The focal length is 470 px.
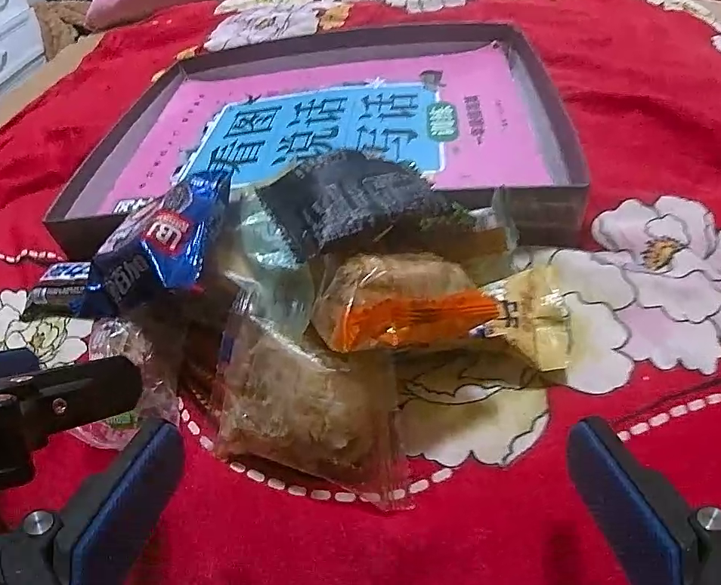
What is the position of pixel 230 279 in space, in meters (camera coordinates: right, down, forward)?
(-0.049, -0.005, 0.171)

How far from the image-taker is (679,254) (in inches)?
6.84

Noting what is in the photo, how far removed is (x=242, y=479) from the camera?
0.154m

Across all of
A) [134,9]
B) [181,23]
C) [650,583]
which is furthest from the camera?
[134,9]

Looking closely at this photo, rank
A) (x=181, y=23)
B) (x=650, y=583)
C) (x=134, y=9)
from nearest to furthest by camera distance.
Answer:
1. (x=650, y=583)
2. (x=181, y=23)
3. (x=134, y=9)

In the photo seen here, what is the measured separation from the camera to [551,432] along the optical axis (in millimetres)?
143

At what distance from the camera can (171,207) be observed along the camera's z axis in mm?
174

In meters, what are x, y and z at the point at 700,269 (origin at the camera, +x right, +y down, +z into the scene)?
(0.151, -0.010, 0.167)

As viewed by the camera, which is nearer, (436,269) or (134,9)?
(436,269)

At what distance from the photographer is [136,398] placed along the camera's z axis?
14.5 cm

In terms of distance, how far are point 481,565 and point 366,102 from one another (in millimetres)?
291

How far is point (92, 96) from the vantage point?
43.0cm

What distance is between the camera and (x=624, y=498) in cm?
7.7

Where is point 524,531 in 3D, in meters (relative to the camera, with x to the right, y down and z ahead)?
(0.051, 0.076, 0.126)

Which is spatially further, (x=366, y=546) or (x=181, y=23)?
(x=181, y=23)

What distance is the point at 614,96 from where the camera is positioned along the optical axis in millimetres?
264

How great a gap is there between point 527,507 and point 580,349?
6.4 cm

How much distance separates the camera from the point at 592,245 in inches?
8.01

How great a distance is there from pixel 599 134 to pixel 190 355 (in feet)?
0.866

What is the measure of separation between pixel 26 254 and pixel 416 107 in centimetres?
28.5

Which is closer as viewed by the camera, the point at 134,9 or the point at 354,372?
the point at 354,372

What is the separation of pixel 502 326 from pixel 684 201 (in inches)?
5.42

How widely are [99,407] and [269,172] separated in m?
0.182
